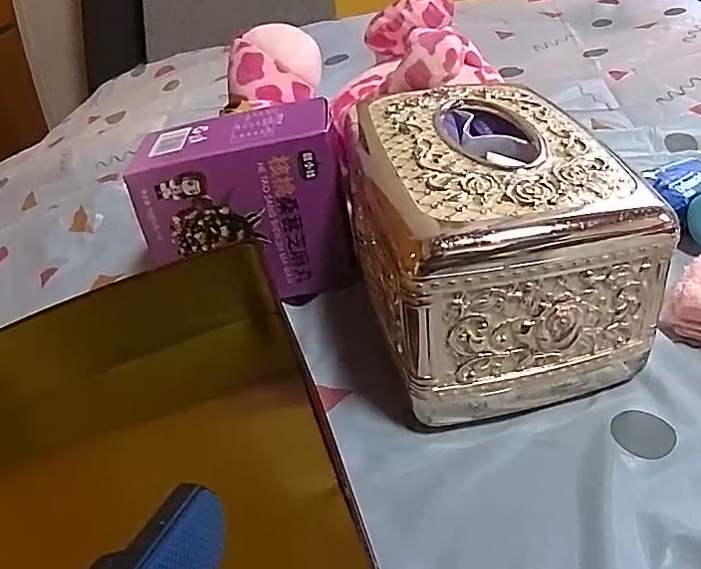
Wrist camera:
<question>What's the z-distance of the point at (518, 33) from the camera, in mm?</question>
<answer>It's roughly 742 mm from the lens.</answer>
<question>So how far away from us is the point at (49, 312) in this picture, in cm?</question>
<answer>Somewhere near 32.5 cm.</answer>
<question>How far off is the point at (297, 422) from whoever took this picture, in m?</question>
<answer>The camera is 0.292 m from the point at (297, 422).</answer>
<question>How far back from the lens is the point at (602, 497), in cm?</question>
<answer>Around 22.3 cm.</answer>
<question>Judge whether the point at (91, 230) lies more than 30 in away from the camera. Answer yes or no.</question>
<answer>no</answer>
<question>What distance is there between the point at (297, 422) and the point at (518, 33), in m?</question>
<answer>Somewhere around 0.648 m.</answer>
